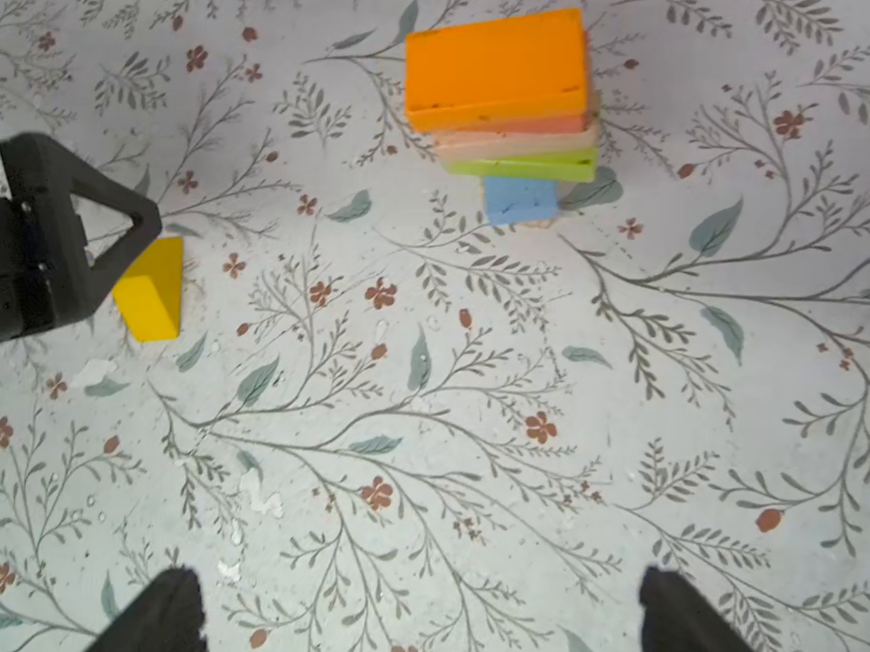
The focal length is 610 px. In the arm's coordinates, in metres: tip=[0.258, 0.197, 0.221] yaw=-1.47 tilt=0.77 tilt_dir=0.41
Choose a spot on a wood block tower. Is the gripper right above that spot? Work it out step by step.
Wood block tower: at (507, 110)
Where the gripper would land: (538, 489)
Gap right in the image: about 0.008 m, after correcting for the viewing angle (in raw pixels, the point is left of the landing spot)
Gap up in the image: about 0.119 m
Image right, in the arm's axes = (cos(yaw), sin(yaw)) = (cos(-1.47), sin(-1.47)) = (0.101, -0.995)
Image up, in the arm's axes = (-sin(yaw), cos(yaw)) = (0.995, 0.101)
Move = gap right * image right + gap up * image up = 0.008 * (0.101, -0.995) + 0.119 * (0.995, 0.101) = (0.119, 0.004) m
Goal = tip + move = (0.258, 0.197) + (0.119, 0.004) = (0.377, 0.201) m
Distance to move = sqrt(0.119^2 + 0.004^2) = 0.119 m
Lined up (within 0.02 m)? 0.119 >= 0.02, so no
